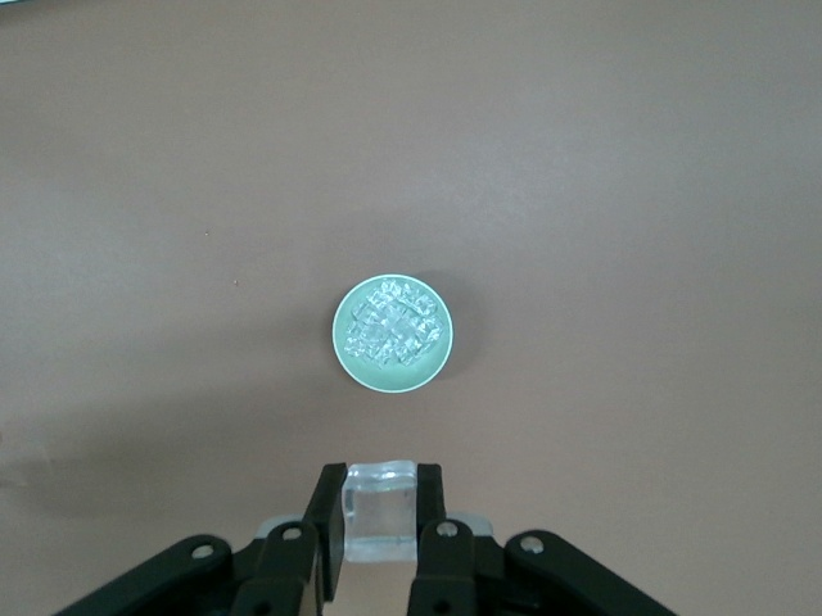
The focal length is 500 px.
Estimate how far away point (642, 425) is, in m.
0.615
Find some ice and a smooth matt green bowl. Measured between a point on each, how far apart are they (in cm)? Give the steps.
Ice: at (378, 490), depth ≈ 15.1 cm
Smooth matt green bowl: at (394, 379), depth ≈ 57.5 cm
Difference in the image plane ≈ 2.7 cm
Depth difference = 57.5 - 15.1 = 42.4 cm
Straight-line distance = √(difference in the image plane² + depth difference²) = √(2.7² + 42.4²) = 42.5 cm
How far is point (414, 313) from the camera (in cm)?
57.3
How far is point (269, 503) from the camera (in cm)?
63.9
